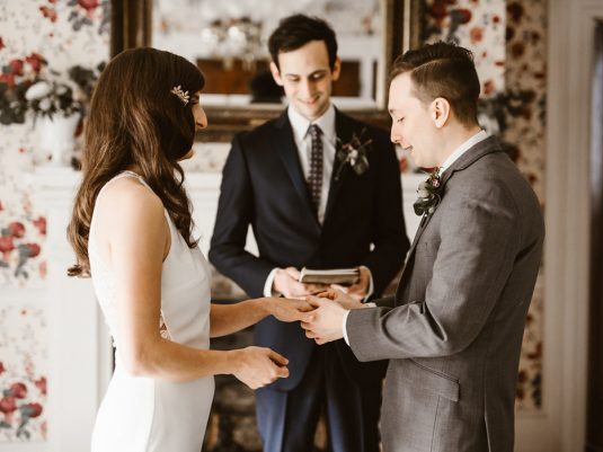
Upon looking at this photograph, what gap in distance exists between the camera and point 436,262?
150 cm

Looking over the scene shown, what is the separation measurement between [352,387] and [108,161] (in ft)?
3.61

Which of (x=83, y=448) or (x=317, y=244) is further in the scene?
(x=83, y=448)

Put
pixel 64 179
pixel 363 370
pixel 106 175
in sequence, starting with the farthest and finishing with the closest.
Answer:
pixel 64 179 > pixel 363 370 > pixel 106 175

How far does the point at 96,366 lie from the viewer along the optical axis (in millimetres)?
3382

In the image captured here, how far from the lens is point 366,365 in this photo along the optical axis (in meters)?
2.14

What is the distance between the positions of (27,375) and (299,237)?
2084 mm

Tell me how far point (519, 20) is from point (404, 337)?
2.87m

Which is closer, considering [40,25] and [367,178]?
[367,178]

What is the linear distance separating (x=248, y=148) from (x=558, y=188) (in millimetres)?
2282

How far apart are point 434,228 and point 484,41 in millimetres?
2250

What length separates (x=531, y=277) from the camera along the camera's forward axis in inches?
61.9

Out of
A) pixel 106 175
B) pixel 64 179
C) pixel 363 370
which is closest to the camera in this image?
pixel 106 175

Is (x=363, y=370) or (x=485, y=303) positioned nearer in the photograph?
(x=485, y=303)

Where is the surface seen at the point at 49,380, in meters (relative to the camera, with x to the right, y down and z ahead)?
(-1.26, 0.77, 3.41)

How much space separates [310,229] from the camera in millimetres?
2221

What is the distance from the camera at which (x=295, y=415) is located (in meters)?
2.13

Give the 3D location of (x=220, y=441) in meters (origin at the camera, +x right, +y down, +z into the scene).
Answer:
(-0.44, 1.18, 3.75)

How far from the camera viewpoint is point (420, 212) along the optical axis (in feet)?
5.33

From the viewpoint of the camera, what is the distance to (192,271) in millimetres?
1503

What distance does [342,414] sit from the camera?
214cm

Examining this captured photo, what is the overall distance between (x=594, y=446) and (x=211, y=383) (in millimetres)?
3019

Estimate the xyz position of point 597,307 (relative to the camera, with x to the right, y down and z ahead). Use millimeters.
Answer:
(1666, 456, 3850)
